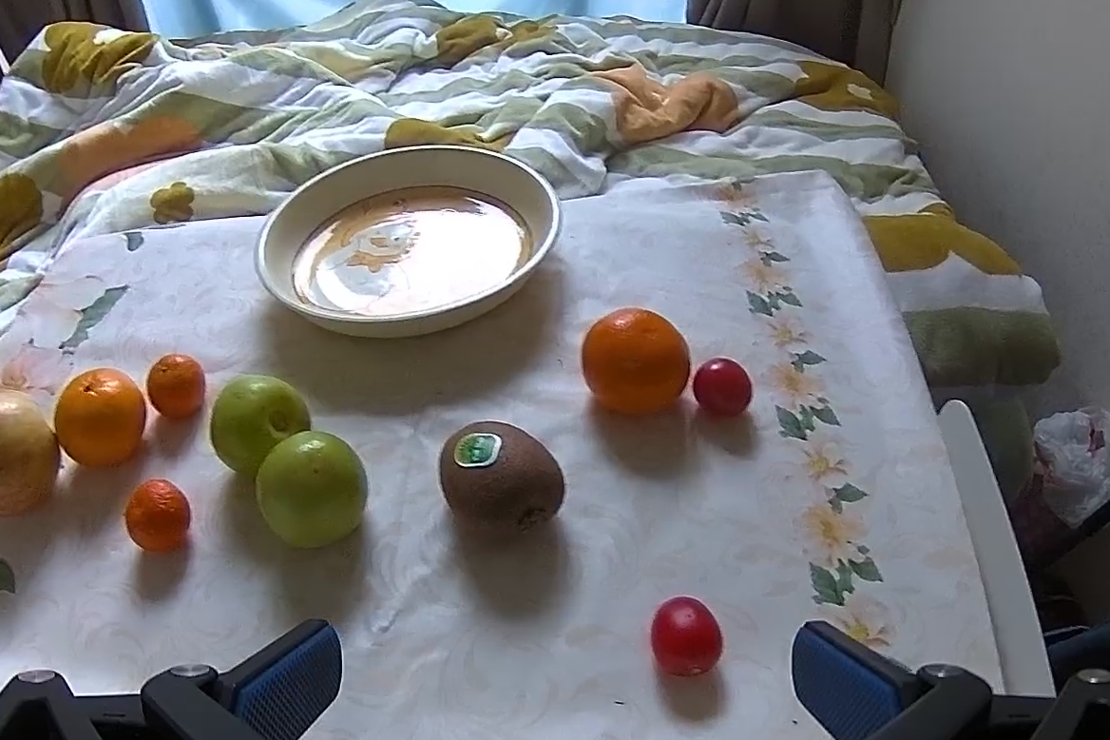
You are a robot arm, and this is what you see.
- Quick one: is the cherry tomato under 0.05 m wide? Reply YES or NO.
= YES.
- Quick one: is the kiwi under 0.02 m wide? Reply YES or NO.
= NO.
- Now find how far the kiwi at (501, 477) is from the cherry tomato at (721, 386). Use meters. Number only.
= 0.130
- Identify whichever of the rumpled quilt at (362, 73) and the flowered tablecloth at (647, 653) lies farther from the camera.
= rumpled quilt
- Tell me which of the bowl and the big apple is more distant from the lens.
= bowl
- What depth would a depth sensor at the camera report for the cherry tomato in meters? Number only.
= 0.357
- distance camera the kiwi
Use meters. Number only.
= 0.300
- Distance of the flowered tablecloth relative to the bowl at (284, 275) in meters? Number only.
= 0.317
